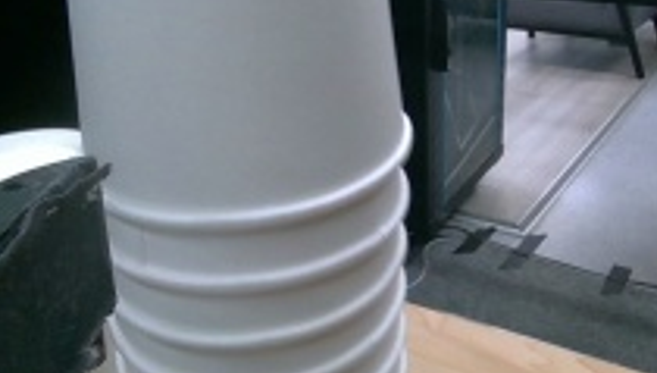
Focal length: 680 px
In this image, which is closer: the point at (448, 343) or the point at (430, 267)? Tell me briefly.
The point at (448, 343) is closer to the camera.
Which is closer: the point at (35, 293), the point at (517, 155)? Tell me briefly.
Looks like the point at (35, 293).
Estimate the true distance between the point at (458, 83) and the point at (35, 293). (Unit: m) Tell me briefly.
Close to 1.82 m.
